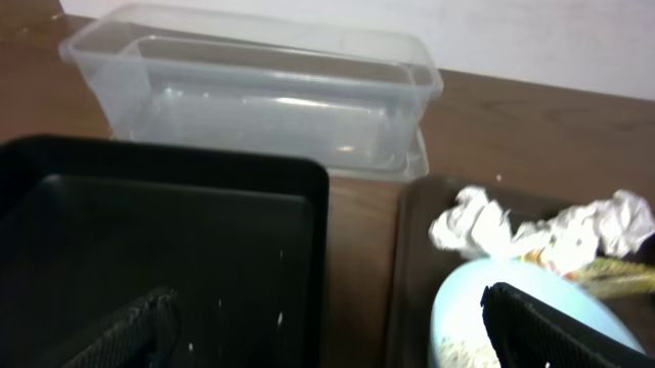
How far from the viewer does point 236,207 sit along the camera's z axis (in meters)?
0.296

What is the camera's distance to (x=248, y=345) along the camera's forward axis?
213mm

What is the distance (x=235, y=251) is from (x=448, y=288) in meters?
0.159

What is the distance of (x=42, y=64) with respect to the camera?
0.447 m

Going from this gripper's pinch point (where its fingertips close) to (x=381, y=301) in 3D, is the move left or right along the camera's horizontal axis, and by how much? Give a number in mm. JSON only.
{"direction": "right", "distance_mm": 39}

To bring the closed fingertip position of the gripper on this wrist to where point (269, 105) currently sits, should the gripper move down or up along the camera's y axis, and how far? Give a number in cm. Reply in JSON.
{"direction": "up", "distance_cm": 10.4}

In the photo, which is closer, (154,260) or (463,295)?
(463,295)

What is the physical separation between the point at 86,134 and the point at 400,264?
35.1 centimetres

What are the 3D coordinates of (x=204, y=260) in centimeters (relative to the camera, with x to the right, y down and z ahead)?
(-9.6, 5.8, 25.4)

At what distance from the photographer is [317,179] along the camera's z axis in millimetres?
290

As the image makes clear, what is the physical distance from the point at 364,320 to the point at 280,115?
0.619 ft

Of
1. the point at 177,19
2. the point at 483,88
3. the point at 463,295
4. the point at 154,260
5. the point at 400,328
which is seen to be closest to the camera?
the point at 463,295

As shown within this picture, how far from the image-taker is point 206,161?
0.955 ft

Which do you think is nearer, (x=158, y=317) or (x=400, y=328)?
(x=158, y=317)

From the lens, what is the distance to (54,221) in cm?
26.7

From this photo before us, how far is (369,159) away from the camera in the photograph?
1.123 ft

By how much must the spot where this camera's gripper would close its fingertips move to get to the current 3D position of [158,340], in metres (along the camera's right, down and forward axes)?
(-0.044, 0.007, -0.009)

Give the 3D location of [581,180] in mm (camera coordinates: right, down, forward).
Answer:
(286, -5, 373)

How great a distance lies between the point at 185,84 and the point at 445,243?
0.843 feet

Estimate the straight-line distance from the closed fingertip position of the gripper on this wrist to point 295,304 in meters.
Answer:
0.151

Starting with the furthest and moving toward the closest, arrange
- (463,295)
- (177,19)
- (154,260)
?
(177,19) > (154,260) > (463,295)

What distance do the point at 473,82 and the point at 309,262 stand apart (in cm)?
42.5

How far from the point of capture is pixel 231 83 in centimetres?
27.6

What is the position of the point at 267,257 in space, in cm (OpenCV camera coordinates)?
(-4.9, 5.7, 26.1)

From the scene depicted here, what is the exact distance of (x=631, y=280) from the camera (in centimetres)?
23.5

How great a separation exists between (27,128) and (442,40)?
55.7 cm

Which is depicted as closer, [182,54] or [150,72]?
[150,72]
